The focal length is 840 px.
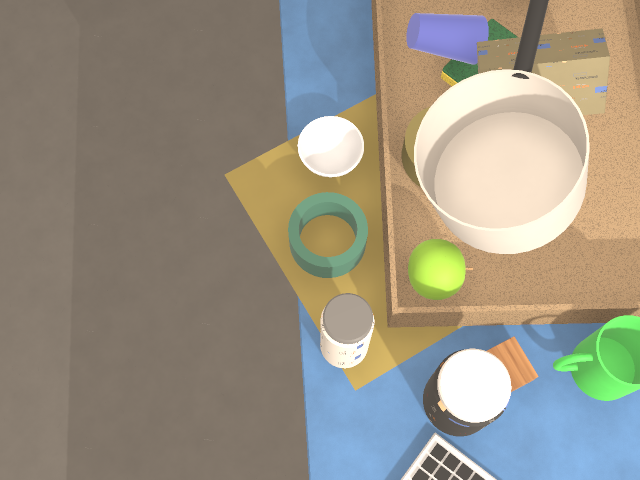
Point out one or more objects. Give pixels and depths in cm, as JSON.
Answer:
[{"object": "bowl", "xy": [330, 146], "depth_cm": 117.8}, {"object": "pot", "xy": [505, 154], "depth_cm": 108.8}]

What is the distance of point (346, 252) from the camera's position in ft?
3.544

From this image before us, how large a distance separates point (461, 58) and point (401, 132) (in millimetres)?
130

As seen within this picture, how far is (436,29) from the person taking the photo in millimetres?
1126

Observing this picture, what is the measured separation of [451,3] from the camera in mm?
1258

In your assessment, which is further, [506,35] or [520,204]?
[506,35]

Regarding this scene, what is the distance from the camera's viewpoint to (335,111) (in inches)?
47.29

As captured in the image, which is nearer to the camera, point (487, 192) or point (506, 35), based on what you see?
point (487, 192)

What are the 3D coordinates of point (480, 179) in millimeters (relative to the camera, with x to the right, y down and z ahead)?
(207, -78, 1089)

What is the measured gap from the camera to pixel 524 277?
111.7 cm

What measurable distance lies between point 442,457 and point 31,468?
0.978m

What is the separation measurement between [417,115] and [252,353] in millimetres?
771

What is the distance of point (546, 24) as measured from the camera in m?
1.246

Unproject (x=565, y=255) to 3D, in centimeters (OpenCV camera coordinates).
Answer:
(32.9, 2.1, 112.7)

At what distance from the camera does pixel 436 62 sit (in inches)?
48.20

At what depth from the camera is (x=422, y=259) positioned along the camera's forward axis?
1050mm

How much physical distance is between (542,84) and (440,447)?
45.4 cm

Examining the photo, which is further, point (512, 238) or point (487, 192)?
point (487, 192)
